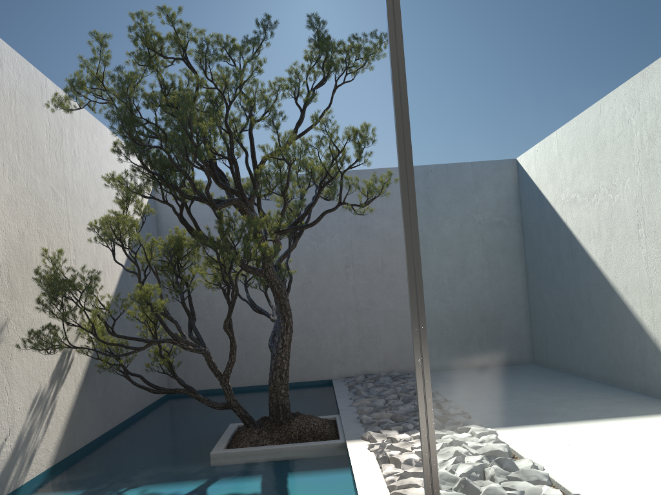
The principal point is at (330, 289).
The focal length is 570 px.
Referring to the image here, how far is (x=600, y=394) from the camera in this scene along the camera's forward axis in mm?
1720

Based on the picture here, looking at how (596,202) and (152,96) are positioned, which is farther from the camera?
(152,96)

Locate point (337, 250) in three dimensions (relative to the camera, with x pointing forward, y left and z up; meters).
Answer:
(7.58, -0.10, 0.51)

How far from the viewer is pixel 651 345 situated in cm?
173

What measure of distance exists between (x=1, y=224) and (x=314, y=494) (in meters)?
2.64

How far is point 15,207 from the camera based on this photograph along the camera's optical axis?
391 centimetres

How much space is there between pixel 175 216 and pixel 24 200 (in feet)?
11.5

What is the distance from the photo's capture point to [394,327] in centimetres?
758

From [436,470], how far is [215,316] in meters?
6.11

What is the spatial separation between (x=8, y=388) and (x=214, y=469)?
1.42 m

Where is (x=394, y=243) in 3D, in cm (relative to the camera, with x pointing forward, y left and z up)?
(761, -85, 61)

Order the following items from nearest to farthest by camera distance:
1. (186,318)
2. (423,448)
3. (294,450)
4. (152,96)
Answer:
(423,448)
(152,96)
(294,450)
(186,318)

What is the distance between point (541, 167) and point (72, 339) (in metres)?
4.09

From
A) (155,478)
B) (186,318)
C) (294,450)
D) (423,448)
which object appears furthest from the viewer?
(186,318)

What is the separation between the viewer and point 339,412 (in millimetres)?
5438

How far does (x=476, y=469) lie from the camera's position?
1704 millimetres

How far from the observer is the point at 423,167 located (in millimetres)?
1719

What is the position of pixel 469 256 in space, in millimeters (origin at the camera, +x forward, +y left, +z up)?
(1718, -419, 98)

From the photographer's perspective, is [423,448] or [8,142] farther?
[8,142]

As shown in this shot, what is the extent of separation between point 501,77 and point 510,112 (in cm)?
11

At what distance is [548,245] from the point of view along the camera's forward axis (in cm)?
173

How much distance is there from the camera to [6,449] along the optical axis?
3.57 m

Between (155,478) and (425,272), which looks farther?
(155,478)
